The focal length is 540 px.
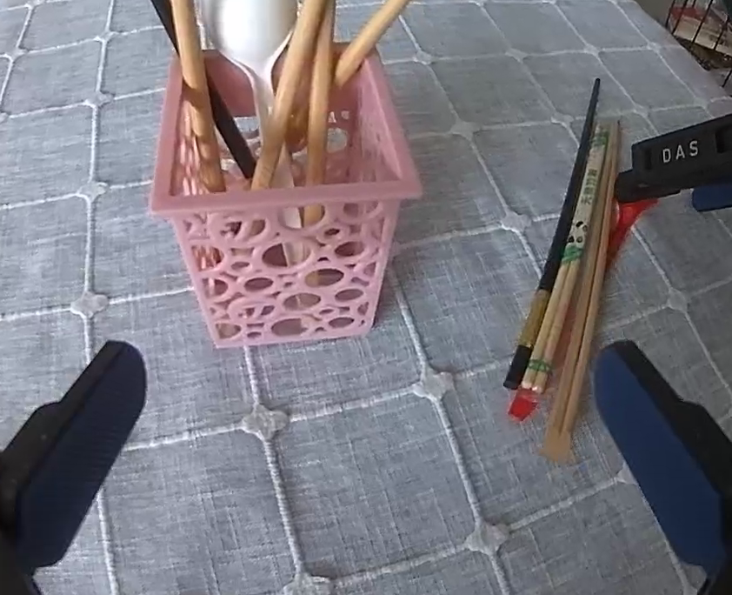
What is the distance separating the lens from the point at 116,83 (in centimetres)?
28.5

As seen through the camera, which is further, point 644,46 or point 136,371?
point 644,46

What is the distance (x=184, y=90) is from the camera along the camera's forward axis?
16.3 cm

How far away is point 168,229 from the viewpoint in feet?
0.807

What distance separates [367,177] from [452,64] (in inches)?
7.17

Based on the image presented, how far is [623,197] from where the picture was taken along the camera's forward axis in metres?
0.260

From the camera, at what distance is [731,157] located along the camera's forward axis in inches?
6.32

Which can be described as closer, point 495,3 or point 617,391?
point 617,391

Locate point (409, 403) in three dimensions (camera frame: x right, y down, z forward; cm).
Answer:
(1.8, 4.4, 21.7)

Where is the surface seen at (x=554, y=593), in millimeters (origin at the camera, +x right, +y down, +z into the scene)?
(72, 120, 179)

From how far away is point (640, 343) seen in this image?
236 millimetres

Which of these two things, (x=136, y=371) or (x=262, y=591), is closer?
(x=136, y=371)

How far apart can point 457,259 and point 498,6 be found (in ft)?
0.808

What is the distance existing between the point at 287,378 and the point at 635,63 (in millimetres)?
349

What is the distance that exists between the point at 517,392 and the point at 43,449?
18.5 centimetres

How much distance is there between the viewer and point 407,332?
0.761 feet

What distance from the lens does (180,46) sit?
0.498 feet
